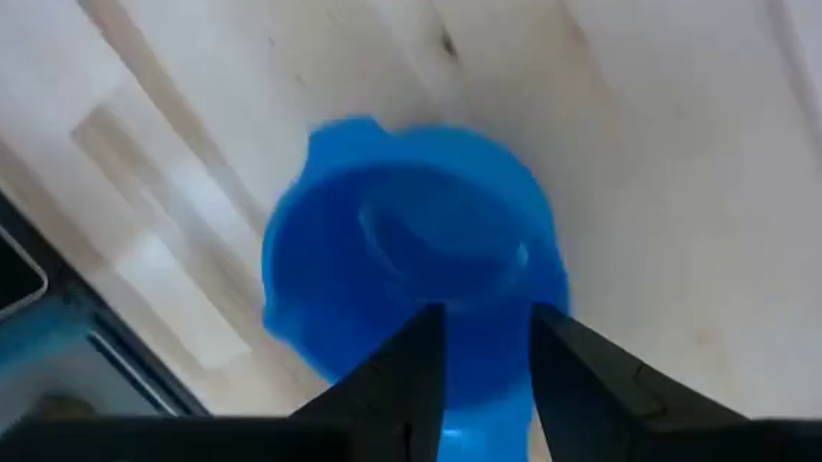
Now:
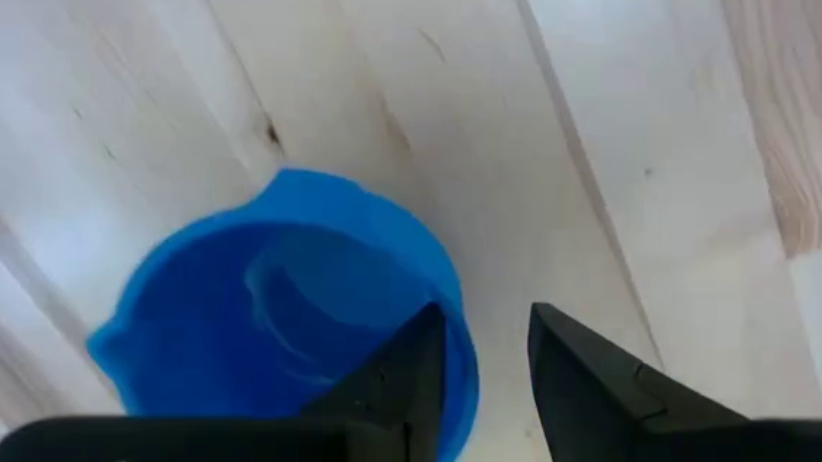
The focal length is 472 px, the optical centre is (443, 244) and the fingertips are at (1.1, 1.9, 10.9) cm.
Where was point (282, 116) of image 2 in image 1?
[459, 29]
